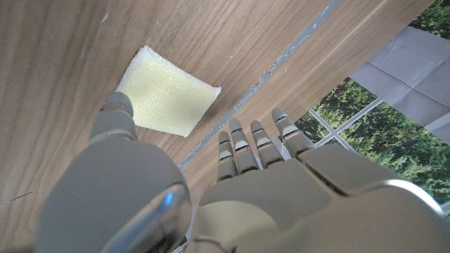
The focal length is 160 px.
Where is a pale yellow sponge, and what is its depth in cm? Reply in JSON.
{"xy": [172, 98], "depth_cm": 18.2}
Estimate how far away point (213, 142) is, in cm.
30.8
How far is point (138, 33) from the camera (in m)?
0.126
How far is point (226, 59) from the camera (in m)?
0.185
